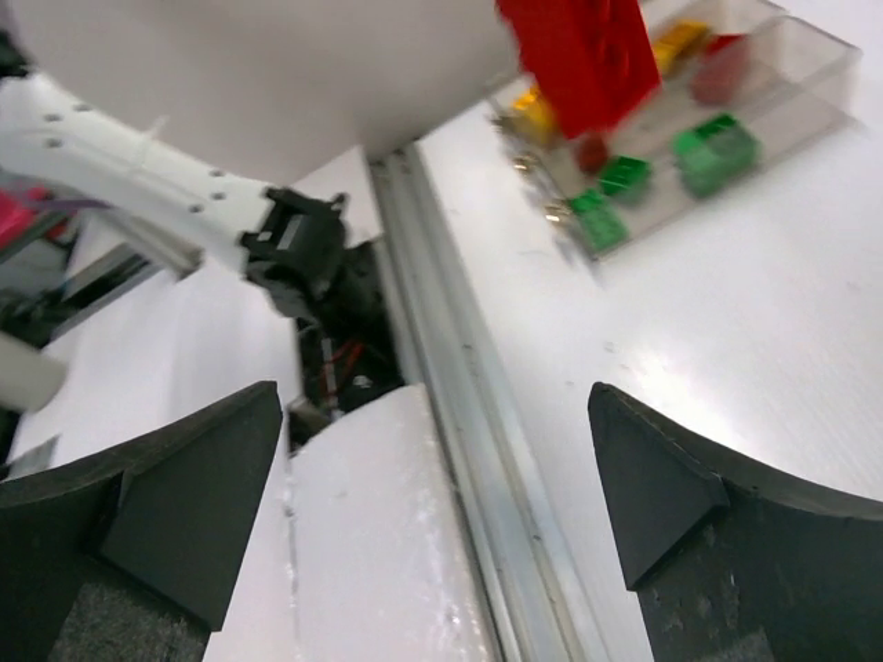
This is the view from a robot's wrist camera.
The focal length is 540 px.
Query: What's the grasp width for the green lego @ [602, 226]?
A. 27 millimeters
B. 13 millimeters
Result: A
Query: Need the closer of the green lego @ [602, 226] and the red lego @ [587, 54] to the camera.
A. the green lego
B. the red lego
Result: B
